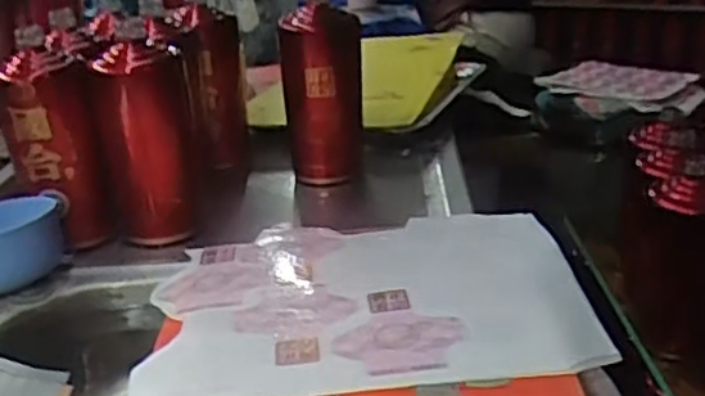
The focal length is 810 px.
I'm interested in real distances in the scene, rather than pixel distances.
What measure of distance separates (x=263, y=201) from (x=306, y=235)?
247mm

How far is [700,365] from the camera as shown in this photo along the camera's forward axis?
769 mm

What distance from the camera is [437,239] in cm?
66.9

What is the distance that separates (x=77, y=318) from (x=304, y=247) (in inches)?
7.49

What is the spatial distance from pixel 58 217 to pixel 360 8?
810 mm

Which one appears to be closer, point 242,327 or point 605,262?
point 242,327

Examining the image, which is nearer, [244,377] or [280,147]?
[244,377]

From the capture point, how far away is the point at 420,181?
2.751 feet

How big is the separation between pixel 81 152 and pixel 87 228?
71 millimetres

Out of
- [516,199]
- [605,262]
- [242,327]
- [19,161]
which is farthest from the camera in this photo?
[516,199]

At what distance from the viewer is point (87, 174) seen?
0.67 m

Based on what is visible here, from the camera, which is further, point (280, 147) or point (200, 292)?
point (280, 147)

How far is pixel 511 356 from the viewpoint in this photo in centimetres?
50.7

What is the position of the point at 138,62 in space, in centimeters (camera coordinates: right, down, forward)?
(-16.9, -10.7, 63.6)

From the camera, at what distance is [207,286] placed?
0.61 m

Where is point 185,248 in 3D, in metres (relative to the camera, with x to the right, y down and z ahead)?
(-0.141, 0.043, 0.678)

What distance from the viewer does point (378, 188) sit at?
0.81 meters

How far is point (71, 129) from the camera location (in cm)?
64.5

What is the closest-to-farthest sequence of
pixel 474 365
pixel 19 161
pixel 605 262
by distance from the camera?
pixel 474 365 < pixel 19 161 < pixel 605 262

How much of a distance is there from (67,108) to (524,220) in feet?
1.27

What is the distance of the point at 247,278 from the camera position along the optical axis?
24.35 inches

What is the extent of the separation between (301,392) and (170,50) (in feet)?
0.97

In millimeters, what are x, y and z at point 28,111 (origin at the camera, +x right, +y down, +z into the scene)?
(-250, -67, 618)
